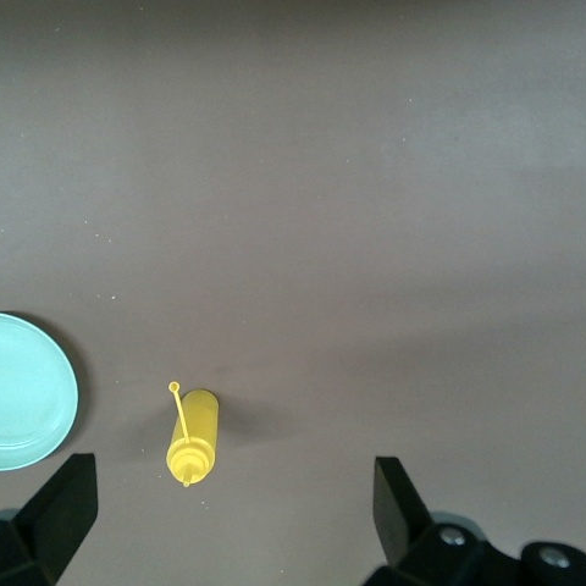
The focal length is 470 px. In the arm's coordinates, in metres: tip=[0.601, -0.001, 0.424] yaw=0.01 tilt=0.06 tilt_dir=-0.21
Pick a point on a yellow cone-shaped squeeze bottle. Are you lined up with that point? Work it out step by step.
Yellow cone-shaped squeeze bottle: at (193, 442)
Going straight down, the gripper lands at: (240, 299)
Gap right in the picture ≈ -0.048 m
Gap up in the picture ≈ -0.124 m
Picture right, in the arm's axes = (cos(yaw), sin(yaw)) = (cos(0.01), sin(0.01)) = (1.000, 0.010)
Picture up, in the arm's axes = (-sin(yaw), cos(yaw)) = (-0.010, 1.000)
Move = gap right × picture right + gap up × picture up = -0.048 × (1.000, 0.010) + (-0.124) × (-0.010, 1.000) = (-0.047, -0.124) m
Target = tip + move = (0.601, -0.001) + (-0.047, -0.124) = (0.554, -0.125) m
Length of the move = √((-0.047)² + (-0.124)²) = 0.133 m
Lined up (within 0.02 m)? 0.133 ≥ 0.02, so no
